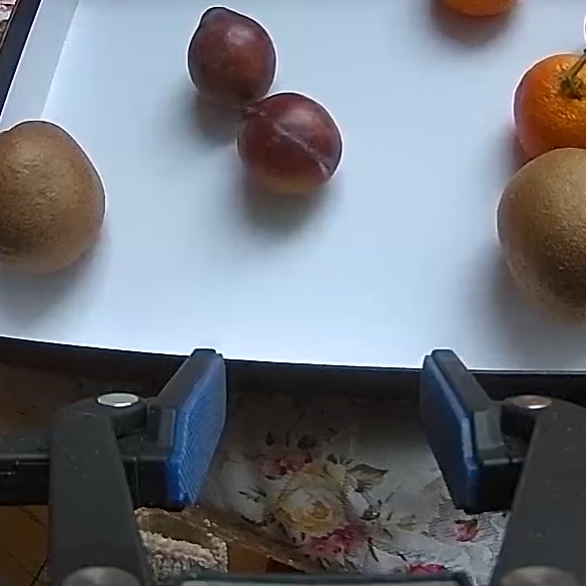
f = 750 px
[request] A person facing the same way as the camera: which side of the red fruit at (292, 144) is the kiwi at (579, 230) on for them, right or left?
[reply] right
[request] Which object has less sideways clearance from the picture's left border, the kiwi or the red fruit at (292, 144)?
[reply] the red fruit
